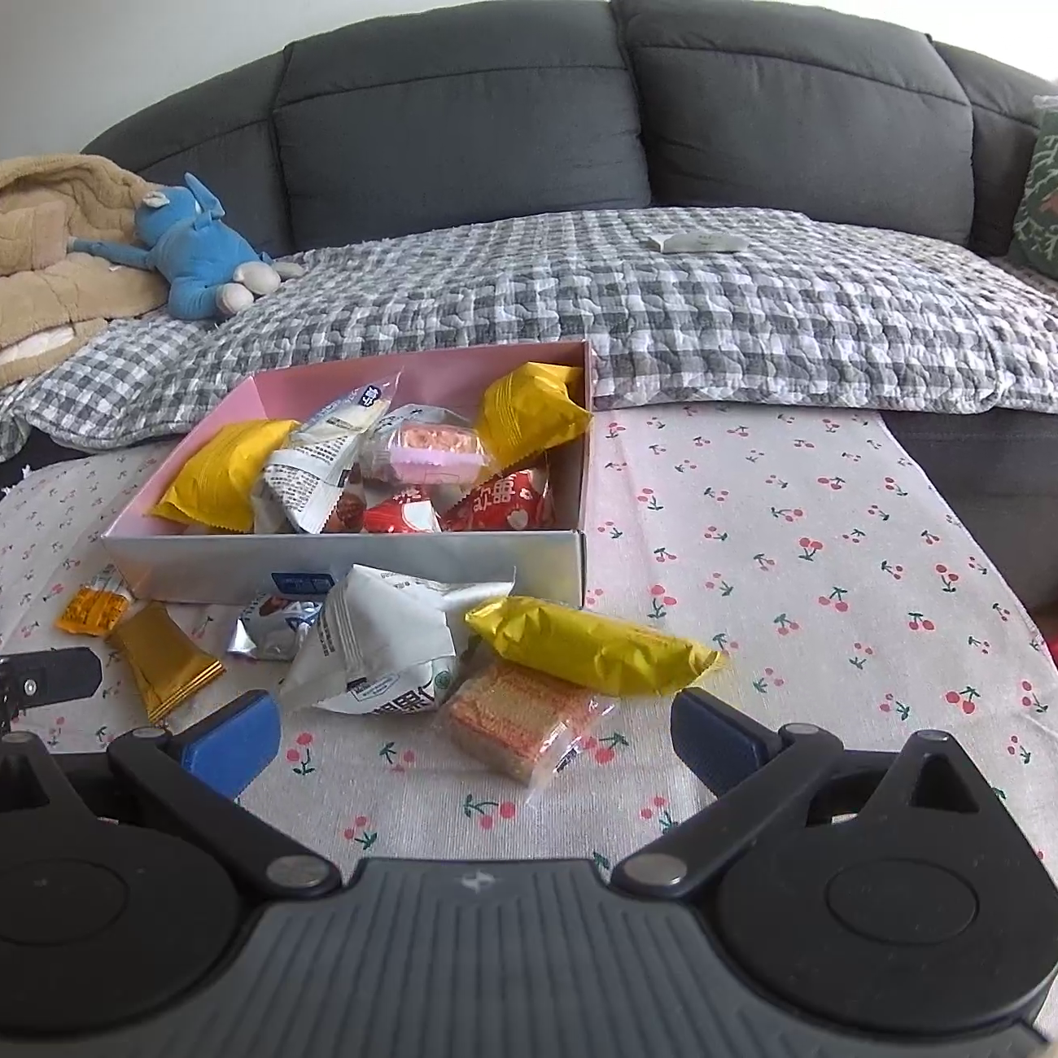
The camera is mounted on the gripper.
The real-world width of the yellow pack @ (x=622, y=659) is close to 0.9 inches.
Measured from the camera, the pink-lined box @ (x=170, y=563) is 11.1 inches away.
For the white packet @ (x=306, y=475) versus the yellow pack @ (x=622, y=659), the deeper object is the white packet.
